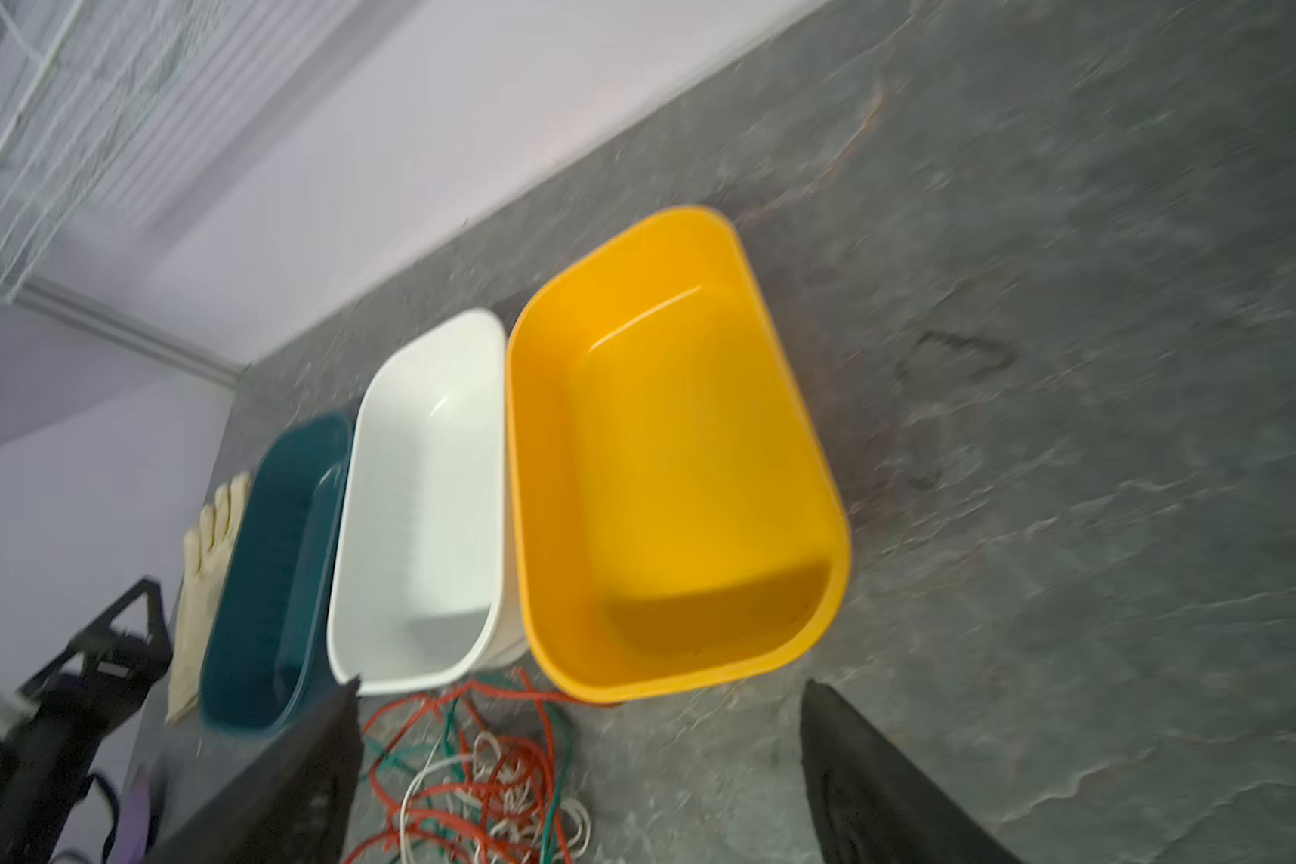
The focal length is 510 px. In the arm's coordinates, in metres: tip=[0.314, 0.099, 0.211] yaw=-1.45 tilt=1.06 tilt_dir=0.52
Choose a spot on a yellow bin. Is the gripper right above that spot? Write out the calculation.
Yellow bin: at (674, 495)
Going straight down, the gripper lands at: (810, 700)
Error right in the image ~ -0.056 m
Error up in the image ~ 0.105 m
Image right, in the arm's axes = (cos(yaw), sin(yaw)) = (cos(-1.45), sin(-1.45)) = (0.121, -0.993)
Image up, in the arm's axes = (-sin(yaw), cos(yaw)) = (0.993, 0.121)
Move = error right * image right + error up * image up = -0.056 * (0.121, -0.993) + 0.105 * (0.993, 0.121) = (0.097, 0.068) m
Goal = tip + move = (0.314, 0.099) + (0.097, 0.068) = (0.411, 0.167) m
Length of the move = sqrt(0.097**2 + 0.068**2) = 0.118 m
Lined up (within 0.02 m)? 0.118 >= 0.02, so no
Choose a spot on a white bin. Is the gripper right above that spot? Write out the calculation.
White bin: at (422, 596)
Going straight down, the gripper lands at: (810, 700)
Error right in the image ~ -0.277 m
Error up in the image ~ 0.070 m
Image right, in the arm's axes = (cos(yaw), sin(yaw)) = (cos(-1.45), sin(-1.45)) = (0.121, -0.993)
Image up, in the arm's axes = (-sin(yaw), cos(yaw)) = (0.993, 0.121)
Move = error right * image right + error up * image up = -0.277 * (0.121, -0.993) + 0.070 * (0.993, 0.121) = (0.036, 0.284) m
Goal = tip + move = (0.314, 0.099) + (0.036, 0.284) = (0.350, 0.383) m
Length of the move = sqrt(0.036**2 + 0.284**2) = 0.286 m
Lined up (within 0.02 m)? 0.286 >= 0.02, so no
